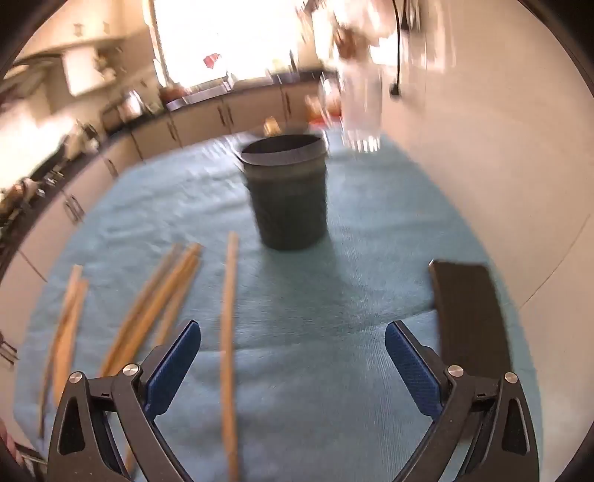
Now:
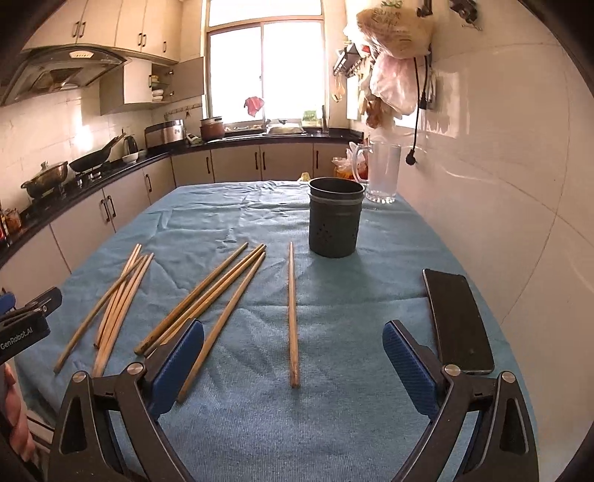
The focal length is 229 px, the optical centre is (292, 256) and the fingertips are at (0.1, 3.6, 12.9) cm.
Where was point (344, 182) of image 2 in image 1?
[299, 142]
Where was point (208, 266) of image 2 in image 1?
[136, 290]
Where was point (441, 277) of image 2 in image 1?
[455, 273]
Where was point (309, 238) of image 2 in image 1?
[257, 226]
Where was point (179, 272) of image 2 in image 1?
[108, 303]
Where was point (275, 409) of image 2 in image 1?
out of view
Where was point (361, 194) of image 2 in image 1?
[323, 157]
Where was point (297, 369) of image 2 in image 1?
[236, 457]
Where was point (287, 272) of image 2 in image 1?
[225, 289]
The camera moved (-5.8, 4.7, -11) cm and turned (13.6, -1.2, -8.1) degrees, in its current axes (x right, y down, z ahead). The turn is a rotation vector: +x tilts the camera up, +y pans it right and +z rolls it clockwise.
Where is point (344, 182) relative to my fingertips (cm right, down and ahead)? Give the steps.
Match in image 1: (299, 142)
Lens distortion: too large to triangulate
Estimated depth ~ 33.5 cm
Right of the camera ~ 8.1 cm
Down from the camera ~ -11.4 cm
Offset = (right, down, depth) - fingertips = (8.1, -11.4, 33.5) - (0.1, 3.6, 12.9) = (8.0, -15.0, 20.6) cm
Would the fingertips close on that exact spot? no
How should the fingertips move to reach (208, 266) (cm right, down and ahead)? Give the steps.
Match in image 1: (136, 290)
Lens distortion: too large to triangulate
Estimated depth ~ 31.4 cm
Right of the camera ~ -12.2 cm
Down from the camera ~ 1.5 cm
Offset = (right, down, depth) - fingertips = (-12.2, 1.5, 31.4) - (0.1, 3.6, 12.9) = (-12.3, -2.1, 18.5) cm
Would the fingertips close on that exact spot? no
